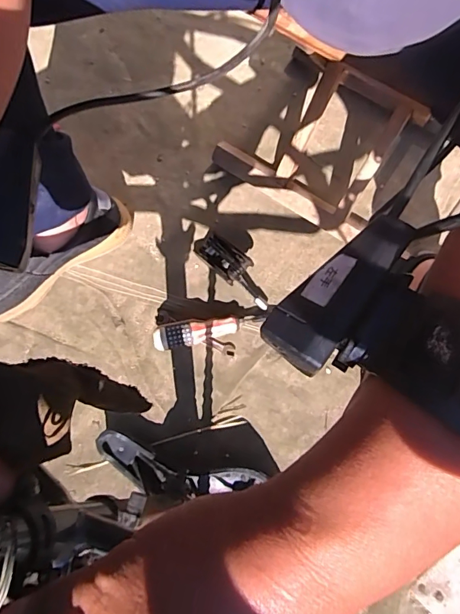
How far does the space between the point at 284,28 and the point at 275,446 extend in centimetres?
46.6

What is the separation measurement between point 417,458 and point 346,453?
2.2cm

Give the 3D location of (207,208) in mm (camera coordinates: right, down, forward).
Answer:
(-34, -148, 667)

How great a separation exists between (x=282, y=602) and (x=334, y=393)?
0.484 meters

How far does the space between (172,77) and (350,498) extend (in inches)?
28.76

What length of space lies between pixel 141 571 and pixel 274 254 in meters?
0.538

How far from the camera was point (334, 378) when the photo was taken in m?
0.606

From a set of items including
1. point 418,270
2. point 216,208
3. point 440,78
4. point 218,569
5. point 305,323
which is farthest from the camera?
point 216,208

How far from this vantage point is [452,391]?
0.440 ft

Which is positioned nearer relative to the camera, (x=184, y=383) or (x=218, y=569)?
(x=218, y=569)

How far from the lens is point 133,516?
1.039ft

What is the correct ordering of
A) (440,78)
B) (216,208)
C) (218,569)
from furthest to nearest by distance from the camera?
(216,208), (440,78), (218,569)

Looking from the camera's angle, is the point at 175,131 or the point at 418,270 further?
the point at 175,131

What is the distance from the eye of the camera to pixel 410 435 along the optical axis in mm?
136

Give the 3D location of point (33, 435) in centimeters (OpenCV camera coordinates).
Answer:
(-10.7, 7.0, 24.1)

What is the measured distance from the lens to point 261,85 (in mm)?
718

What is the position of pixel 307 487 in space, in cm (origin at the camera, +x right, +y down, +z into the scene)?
(2.6, 6.0, 14.7)

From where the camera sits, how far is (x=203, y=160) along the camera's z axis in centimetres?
68.4

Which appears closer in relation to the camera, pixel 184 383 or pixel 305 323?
pixel 305 323

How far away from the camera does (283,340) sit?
17.2 cm

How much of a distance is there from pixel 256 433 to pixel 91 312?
0.928 feet

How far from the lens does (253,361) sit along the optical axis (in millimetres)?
606

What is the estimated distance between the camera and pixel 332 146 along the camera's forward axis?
2.285ft
